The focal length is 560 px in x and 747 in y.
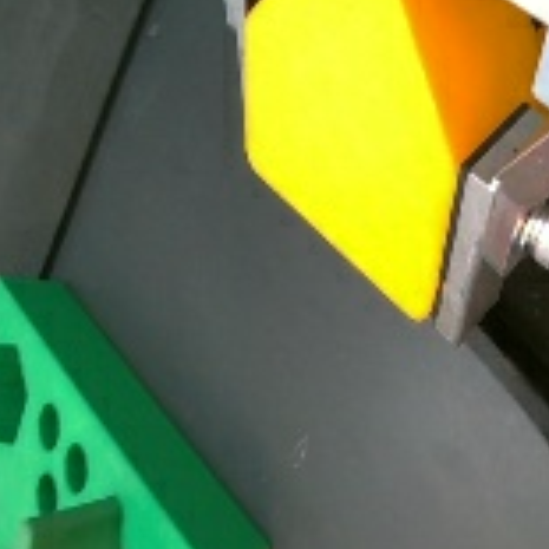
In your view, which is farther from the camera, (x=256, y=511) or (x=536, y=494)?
(x=256, y=511)

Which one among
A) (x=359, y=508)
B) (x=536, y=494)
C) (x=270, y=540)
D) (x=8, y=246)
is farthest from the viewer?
(x=8, y=246)

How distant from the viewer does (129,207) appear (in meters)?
0.391

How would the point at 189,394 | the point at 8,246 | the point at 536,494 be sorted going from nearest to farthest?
the point at 536,494 → the point at 189,394 → the point at 8,246

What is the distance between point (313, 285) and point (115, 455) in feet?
0.422

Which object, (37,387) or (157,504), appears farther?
(37,387)

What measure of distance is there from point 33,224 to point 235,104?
0.180m

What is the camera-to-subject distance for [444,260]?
12.2cm

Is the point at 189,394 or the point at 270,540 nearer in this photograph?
the point at 270,540

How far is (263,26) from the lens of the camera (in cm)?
14.0

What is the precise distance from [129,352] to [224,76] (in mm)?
151

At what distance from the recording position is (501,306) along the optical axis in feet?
0.758

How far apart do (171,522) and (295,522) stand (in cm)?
6.5

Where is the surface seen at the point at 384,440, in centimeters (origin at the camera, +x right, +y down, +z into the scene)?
(5.4, 6.2, 26.8)

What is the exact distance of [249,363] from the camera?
0.320 m

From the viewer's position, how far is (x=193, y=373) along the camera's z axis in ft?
1.135

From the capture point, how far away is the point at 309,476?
292mm

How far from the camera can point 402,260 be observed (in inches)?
5.06

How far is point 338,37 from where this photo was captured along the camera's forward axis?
0.403 feet

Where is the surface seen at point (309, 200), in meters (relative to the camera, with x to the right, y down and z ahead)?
(0.010, -0.015, 0.147)

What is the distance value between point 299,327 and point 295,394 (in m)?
0.028

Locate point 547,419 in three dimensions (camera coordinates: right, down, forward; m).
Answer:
(0.084, 0.033, 0.162)

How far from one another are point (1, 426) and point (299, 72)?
33.9 cm
